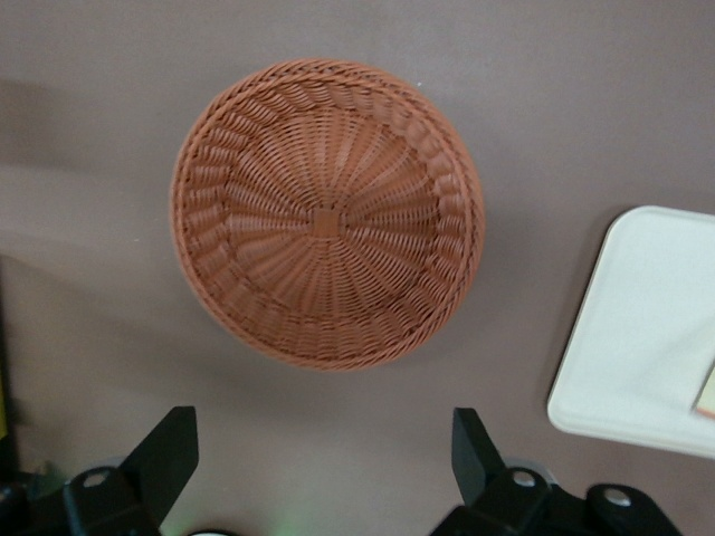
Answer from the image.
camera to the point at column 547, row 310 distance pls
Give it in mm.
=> 463 millimeters.
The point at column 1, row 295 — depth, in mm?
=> 519 millimeters.
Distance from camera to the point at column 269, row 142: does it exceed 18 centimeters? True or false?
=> True.
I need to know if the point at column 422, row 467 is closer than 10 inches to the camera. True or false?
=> False.
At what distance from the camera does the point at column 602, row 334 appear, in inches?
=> 18.3 inches.
